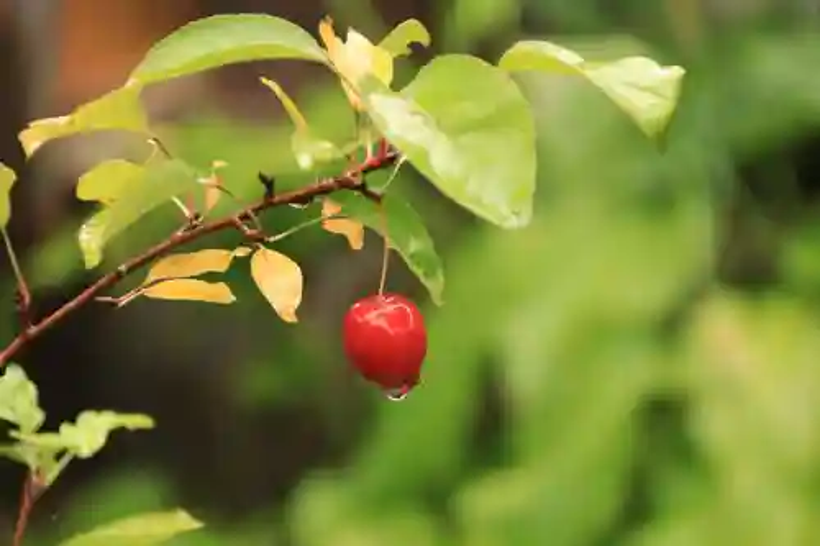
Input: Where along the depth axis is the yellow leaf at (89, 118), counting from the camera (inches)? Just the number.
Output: 17.4
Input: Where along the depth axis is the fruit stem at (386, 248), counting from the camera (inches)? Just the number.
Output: 18.9
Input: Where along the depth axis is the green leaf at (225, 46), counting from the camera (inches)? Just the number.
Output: 16.8
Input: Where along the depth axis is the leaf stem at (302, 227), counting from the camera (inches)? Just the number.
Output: 19.1
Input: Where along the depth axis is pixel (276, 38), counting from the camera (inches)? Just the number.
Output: 16.8
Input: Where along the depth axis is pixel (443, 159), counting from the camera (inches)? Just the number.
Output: 15.9
